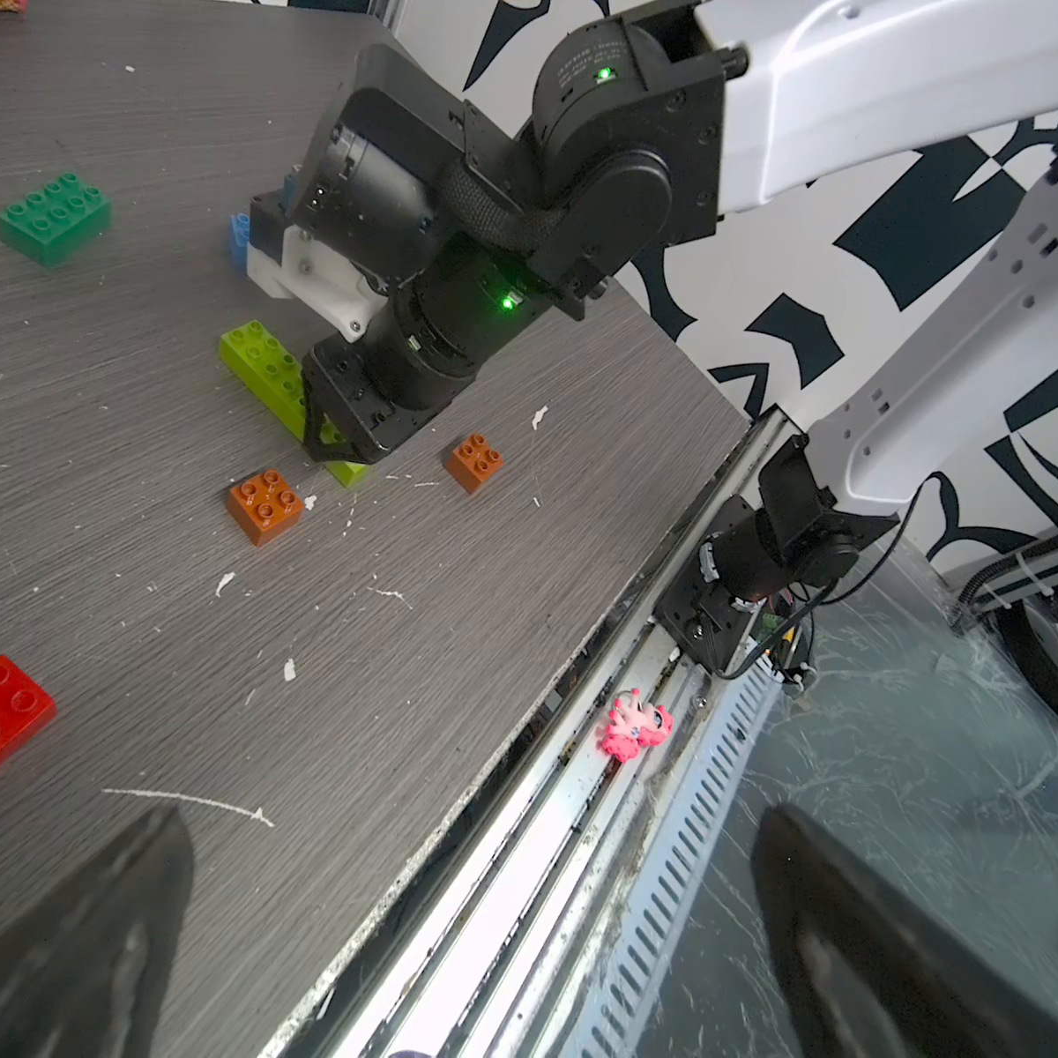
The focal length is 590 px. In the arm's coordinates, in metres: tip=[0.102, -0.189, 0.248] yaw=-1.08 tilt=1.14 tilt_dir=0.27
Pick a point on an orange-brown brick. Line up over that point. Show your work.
Orange-brown brick: pixel (266, 509)
Where the gripper would land: (240, 921)
Error right in the image ≈ -0.028 m (measured parallel to the ground, though from here the point appears right of the landing spot)
Error up in the image ≈ 0.192 m
Image right, in the arm's axes = (cos(yaw), sin(yaw)) = (cos(-1.08), sin(-1.08)) = (0.471, -0.882)
Image up, in the arm's axes = (-sin(yaw), cos(yaw)) = (0.882, 0.471)
Move = error right · image right + error up · image up = -0.028 · (0.471, -0.882) + 0.192 · (0.882, 0.471) = (0.156, 0.115) m
New position = tip + move = (0.102, -0.189) + (0.156, 0.115) = (0.258, -0.074) m
Distance to move = √(0.156² + 0.115²) = 0.194 m
Already lined up (within 0.02 m)? 0.194 ≥ 0.02, so no
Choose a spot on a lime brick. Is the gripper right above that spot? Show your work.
Lime brick: pixel (249, 346)
Where the gripper would land: (240, 921)
Error right in the image ≈ -0.062 m
Error up in the image ≈ 0.305 m
Image right, in the arm's axes = (cos(yaw), sin(yaw)) = (cos(-1.08), sin(-1.08)) = (0.471, -0.882)
Image up, in the arm's axes = (-sin(yaw), cos(yaw)) = (0.882, 0.471)
Move = error right · image right + error up · image up = -0.062 · (0.471, -0.882) + 0.305 · (0.882, 0.471) = (0.240, 0.198) m
New position = tip + move = (0.102, -0.189) + (0.240, 0.198) = (0.342, 0.009) m
Distance to move = √(0.240² + 0.198²) = 0.311 m
Lined up (within 0.02 m)? 0.311 ≥ 0.02, so no
